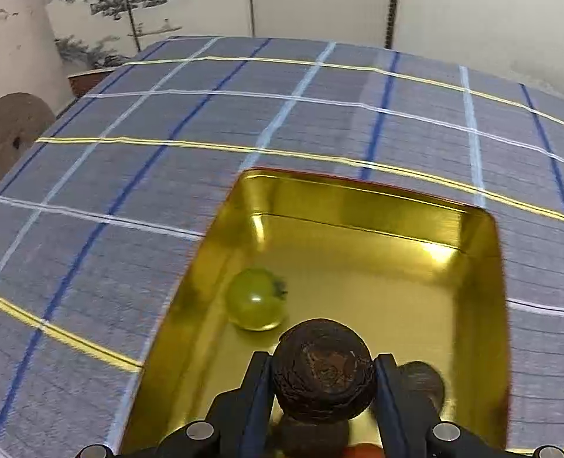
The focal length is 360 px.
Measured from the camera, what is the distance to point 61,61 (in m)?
1.345

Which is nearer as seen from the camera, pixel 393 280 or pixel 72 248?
pixel 393 280

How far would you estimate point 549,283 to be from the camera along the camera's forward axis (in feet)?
0.728

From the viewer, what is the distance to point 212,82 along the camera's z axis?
0.449 metres

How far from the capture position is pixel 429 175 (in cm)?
30.3

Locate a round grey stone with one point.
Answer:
(7, 143)

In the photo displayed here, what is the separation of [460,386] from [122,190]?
1.059 ft

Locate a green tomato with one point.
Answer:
[254, 299]

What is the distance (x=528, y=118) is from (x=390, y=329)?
1.220ft

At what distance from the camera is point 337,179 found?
237mm

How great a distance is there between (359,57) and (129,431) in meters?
0.522

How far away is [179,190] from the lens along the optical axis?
0.311 metres

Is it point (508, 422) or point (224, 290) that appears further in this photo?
point (224, 290)

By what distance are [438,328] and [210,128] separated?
29.5 cm

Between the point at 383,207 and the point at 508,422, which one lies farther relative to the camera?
the point at 383,207

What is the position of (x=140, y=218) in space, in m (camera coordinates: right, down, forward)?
(-0.122, -0.011, 0.292)

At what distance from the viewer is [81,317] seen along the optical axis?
0.234 metres

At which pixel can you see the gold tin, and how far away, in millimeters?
[367, 207], 245 millimeters

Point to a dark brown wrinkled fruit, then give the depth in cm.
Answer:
(323,378), 9.9 cm

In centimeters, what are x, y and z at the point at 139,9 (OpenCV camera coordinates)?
(-54.4, -81.9, 107.9)

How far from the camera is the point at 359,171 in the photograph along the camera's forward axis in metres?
0.309
